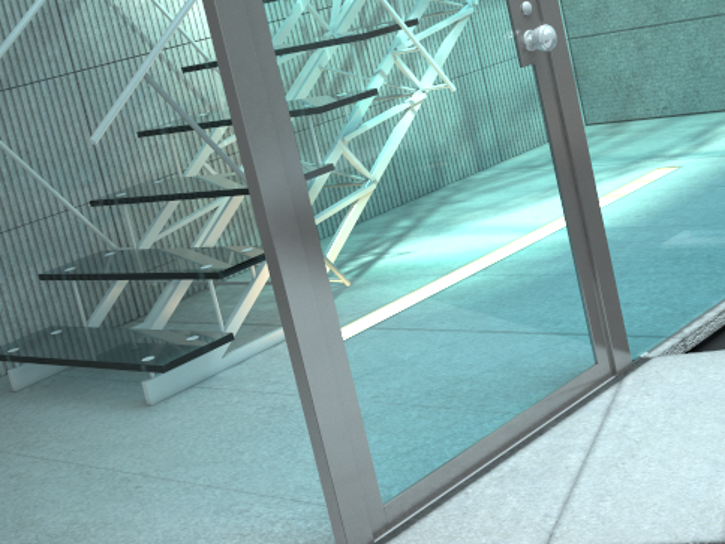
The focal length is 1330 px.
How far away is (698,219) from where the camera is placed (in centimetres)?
296

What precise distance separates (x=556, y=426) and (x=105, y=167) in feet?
7.00

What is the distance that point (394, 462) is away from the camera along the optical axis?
225 centimetres

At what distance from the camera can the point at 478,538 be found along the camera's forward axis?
2137 millimetres

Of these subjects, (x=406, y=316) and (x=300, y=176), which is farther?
(x=406, y=316)

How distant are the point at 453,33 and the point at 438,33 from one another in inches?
1.7

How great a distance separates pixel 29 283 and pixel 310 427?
6.84ft

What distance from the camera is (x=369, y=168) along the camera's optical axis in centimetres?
222

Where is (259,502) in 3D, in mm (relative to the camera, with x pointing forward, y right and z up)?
(2500, -191, -427)

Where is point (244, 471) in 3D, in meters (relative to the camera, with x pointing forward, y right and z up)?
(2.68, -0.24, -0.40)

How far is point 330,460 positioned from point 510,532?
31 cm

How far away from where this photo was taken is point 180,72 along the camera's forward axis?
4.40 m

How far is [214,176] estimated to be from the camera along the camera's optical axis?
3904 mm

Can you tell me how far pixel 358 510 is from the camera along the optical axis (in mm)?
2177

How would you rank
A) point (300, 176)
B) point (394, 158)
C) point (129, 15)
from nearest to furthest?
point (300, 176)
point (394, 158)
point (129, 15)

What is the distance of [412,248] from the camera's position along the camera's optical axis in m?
2.29

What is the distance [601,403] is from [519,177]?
470mm

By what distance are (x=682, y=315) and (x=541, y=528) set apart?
939mm

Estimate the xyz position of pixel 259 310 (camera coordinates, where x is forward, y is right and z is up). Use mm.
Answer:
(3987, -307, -115)

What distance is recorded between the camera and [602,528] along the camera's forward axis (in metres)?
2.07

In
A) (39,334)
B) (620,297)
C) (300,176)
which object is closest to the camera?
(300,176)

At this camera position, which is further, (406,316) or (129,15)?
(129,15)

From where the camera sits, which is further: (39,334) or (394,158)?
(39,334)
